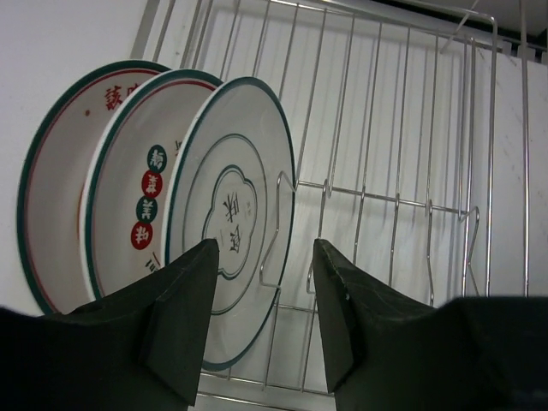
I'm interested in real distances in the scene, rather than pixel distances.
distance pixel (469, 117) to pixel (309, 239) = 218mm
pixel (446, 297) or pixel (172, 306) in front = Pixel (172, 306)
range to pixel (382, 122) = 343mm
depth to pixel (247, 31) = 356mm
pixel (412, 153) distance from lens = 337mm
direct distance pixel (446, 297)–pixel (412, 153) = 143mm
